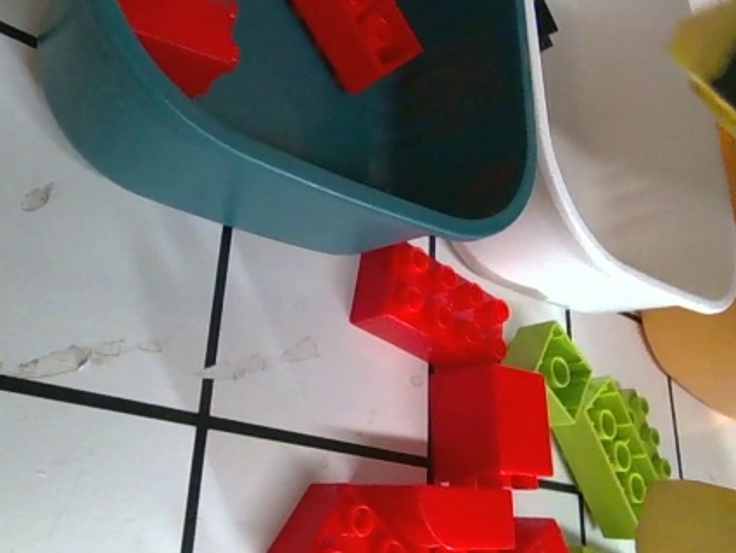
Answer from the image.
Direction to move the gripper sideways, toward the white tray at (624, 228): right.
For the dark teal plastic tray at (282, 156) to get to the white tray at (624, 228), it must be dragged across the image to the right.
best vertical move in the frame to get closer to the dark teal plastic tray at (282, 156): up
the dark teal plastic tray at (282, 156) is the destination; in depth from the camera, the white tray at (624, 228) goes closer
